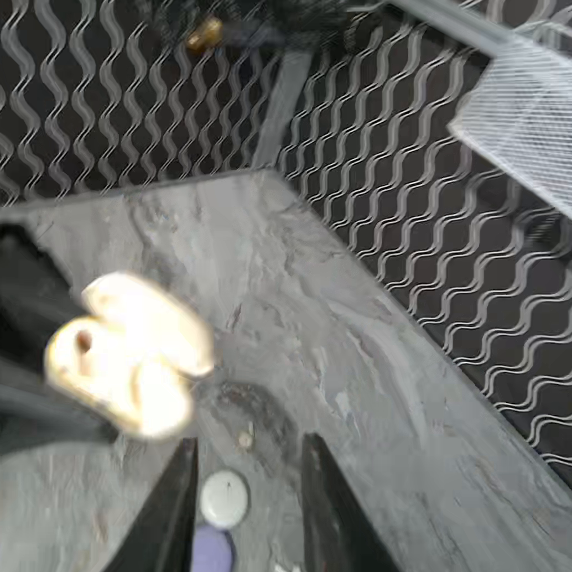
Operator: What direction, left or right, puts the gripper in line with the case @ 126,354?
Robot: Left
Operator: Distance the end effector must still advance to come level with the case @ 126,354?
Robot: Around 0.042 meters
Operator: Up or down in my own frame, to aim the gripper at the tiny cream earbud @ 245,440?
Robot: Down
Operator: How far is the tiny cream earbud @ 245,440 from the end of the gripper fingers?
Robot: Around 0.385 meters
